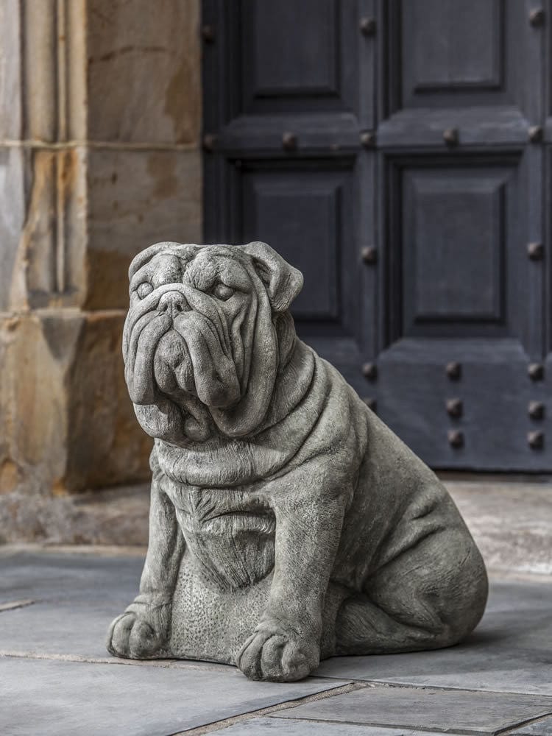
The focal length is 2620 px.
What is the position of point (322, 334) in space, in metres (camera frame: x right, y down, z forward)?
(0.17, -0.13, 9.90)

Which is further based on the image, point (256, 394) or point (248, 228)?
point (248, 228)

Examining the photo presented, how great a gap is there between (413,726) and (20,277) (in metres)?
4.40

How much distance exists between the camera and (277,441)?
633 centimetres

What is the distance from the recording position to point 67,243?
31.3 feet

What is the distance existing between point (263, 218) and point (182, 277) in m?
3.74

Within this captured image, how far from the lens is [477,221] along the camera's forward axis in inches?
374

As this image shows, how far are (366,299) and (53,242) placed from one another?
3.86 ft

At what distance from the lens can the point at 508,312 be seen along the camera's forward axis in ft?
31.1

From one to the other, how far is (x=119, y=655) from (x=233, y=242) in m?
3.64

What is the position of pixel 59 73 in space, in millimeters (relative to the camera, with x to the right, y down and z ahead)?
(-786, -1066, 9516)

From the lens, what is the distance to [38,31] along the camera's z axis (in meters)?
9.44

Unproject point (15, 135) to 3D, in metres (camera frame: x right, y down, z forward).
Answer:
(-0.94, -0.84, 9.52)

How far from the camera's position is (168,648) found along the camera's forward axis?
6.63m

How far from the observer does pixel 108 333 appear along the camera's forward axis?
9.55 meters

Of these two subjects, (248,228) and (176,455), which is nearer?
(176,455)

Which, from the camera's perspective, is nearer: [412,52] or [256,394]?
[256,394]

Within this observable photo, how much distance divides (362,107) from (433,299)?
30.1 inches

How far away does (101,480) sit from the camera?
31.7ft

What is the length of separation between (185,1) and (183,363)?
4.07 meters

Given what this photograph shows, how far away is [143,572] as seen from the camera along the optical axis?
22.1 feet
